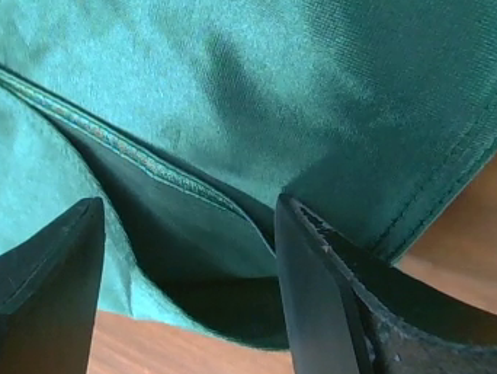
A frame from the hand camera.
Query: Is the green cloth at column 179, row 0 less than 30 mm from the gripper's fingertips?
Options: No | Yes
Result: No
